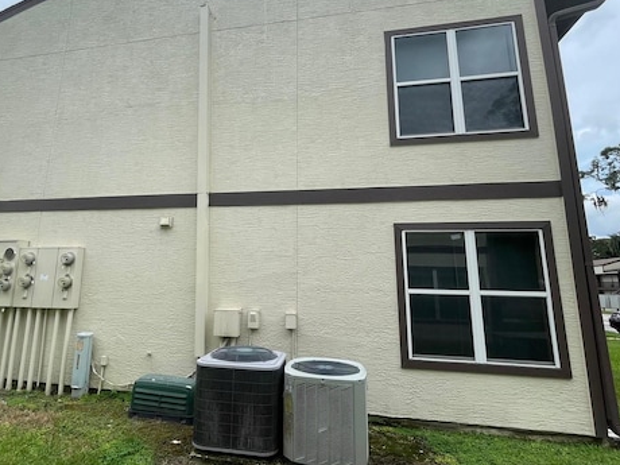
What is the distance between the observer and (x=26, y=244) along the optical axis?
16.6 feet

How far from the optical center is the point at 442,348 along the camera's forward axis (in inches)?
175

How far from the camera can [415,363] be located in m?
4.39

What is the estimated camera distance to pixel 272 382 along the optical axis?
3196 millimetres

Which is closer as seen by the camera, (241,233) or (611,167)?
(241,233)

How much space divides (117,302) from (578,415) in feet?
17.6

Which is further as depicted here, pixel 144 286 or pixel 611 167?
pixel 611 167

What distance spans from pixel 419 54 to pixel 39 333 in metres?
6.40

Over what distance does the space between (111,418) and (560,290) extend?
4976 millimetres

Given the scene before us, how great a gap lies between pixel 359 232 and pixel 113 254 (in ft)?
11.0

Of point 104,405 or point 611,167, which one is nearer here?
point 104,405

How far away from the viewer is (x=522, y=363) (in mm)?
4339

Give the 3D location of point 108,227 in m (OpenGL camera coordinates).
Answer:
(-2.88, 0.08, -5.00)

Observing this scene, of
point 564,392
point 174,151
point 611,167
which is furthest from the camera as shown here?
point 611,167

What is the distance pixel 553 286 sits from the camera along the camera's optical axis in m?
4.35

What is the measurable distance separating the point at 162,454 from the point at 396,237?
10.7ft

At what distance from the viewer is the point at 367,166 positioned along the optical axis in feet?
15.7

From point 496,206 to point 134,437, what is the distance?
14.8 ft

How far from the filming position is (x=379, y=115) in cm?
484

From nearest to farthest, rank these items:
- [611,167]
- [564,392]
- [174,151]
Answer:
1. [564,392]
2. [174,151]
3. [611,167]

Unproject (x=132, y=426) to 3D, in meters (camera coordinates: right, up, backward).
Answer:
(-1.83, -1.99, -3.71)

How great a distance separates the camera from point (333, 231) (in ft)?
15.4

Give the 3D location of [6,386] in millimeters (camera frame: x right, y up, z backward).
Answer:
(-4190, -2120, -4733)
